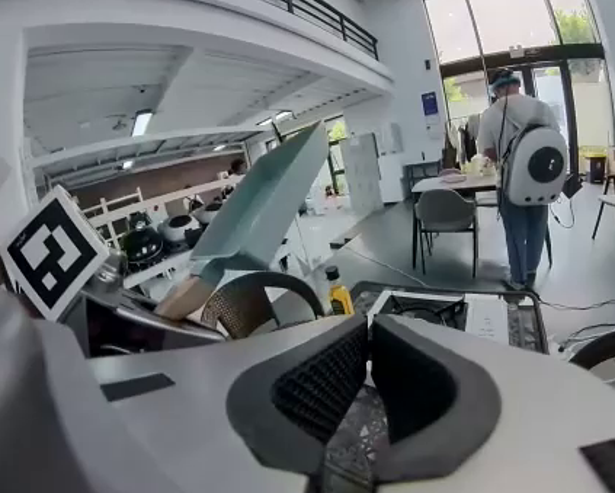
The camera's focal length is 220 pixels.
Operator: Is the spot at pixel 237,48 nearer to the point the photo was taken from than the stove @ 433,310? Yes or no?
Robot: no
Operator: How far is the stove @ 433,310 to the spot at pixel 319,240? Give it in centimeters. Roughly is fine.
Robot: 350 centimeters
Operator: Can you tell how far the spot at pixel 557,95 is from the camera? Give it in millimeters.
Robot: 1702 millimeters
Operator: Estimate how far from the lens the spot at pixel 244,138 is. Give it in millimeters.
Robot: 2333 millimeters
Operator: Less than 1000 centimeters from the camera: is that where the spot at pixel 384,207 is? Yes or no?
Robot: yes
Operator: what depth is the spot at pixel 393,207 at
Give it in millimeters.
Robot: 4174 millimeters
